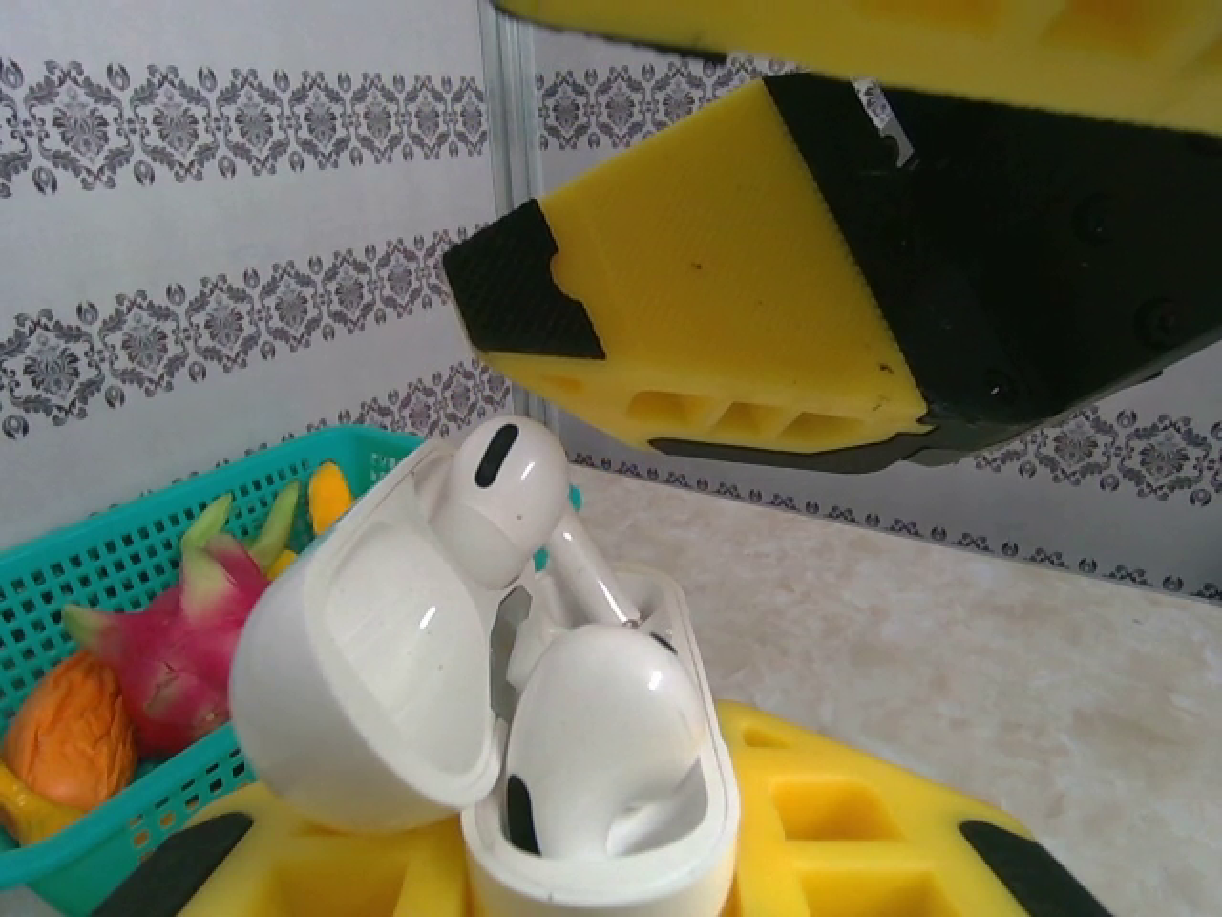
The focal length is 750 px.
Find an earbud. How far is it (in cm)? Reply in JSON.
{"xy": [608, 730], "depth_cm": 6.8}
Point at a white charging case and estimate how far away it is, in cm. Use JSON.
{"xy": [367, 725], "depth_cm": 6.0}
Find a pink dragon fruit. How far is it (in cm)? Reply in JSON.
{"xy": [167, 650], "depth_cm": 38.1}
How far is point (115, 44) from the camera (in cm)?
45.5
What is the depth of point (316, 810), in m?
0.065
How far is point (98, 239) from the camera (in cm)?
46.7
